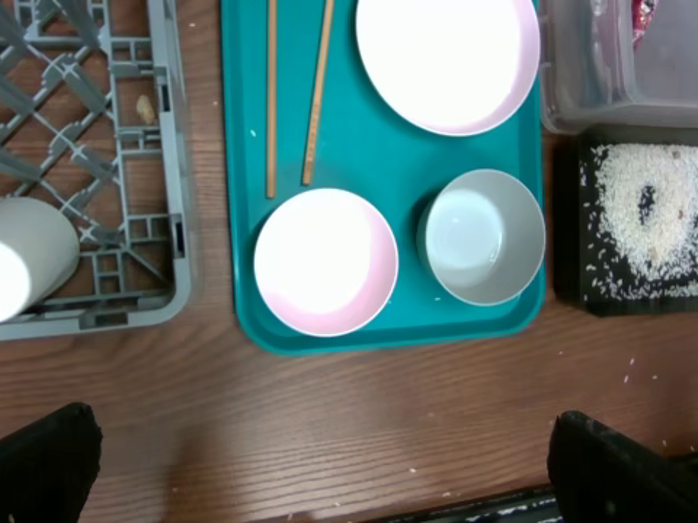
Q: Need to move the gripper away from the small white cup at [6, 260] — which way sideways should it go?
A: right
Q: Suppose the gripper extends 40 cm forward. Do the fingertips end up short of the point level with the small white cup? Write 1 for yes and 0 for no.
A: 0
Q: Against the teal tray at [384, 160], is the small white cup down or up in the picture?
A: down
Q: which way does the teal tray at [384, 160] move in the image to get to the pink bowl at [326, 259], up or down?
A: down
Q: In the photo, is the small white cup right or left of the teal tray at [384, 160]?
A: left
